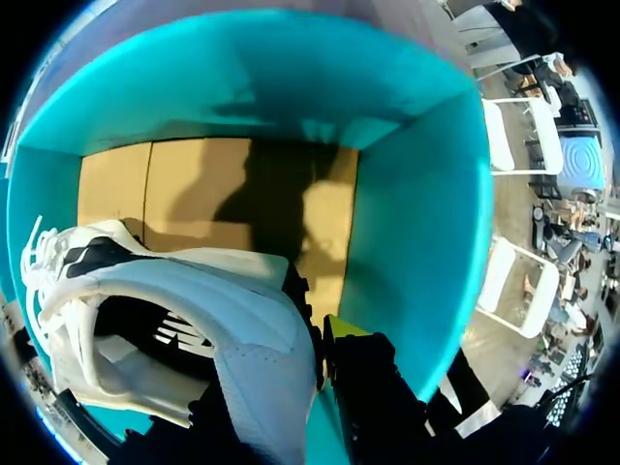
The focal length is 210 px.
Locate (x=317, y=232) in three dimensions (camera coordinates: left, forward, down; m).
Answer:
(-0.008, 0.185, -0.005)

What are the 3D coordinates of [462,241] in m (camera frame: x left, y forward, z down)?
(-0.061, 0.064, 0.002)

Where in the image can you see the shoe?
[194,300]

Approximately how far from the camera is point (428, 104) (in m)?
0.075

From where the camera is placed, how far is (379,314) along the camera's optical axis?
0.124 m

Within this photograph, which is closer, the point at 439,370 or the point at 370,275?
the point at 439,370

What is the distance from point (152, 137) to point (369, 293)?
0.239 metres

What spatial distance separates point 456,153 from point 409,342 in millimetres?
93

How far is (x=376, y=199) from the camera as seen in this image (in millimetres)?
144

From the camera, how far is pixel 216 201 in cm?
16.8

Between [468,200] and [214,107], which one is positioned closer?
[468,200]

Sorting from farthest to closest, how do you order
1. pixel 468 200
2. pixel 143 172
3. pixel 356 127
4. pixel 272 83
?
pixel 143 172, pixel 356 127, pixel 272 83, pixel 468 200

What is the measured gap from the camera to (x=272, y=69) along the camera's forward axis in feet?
0.226

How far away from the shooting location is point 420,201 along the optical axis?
9.3cm

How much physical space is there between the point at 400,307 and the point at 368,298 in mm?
41

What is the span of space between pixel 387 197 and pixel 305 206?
0.075 meters

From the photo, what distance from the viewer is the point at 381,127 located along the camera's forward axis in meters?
0.121

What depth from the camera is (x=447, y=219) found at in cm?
7.4
